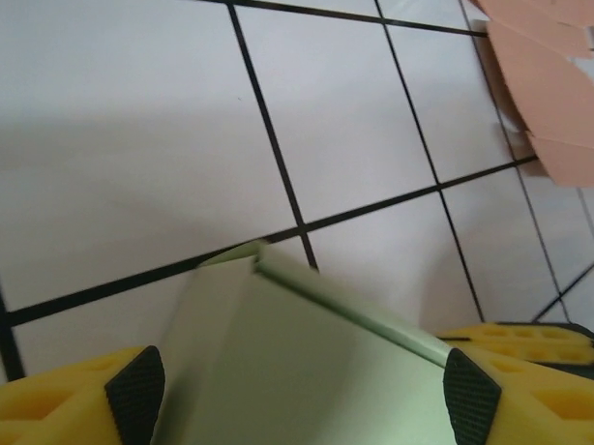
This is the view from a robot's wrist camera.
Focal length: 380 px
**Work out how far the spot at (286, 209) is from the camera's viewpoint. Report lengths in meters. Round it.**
The camera is 0.15 metres from the spot at (286, 209).

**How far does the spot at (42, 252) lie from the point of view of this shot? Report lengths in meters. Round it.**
Around 0.10 metres.

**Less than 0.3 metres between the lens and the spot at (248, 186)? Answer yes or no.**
Yes

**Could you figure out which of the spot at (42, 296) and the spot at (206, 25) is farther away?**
Probably the spot at (206, 25).

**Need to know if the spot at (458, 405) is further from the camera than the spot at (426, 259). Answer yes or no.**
No

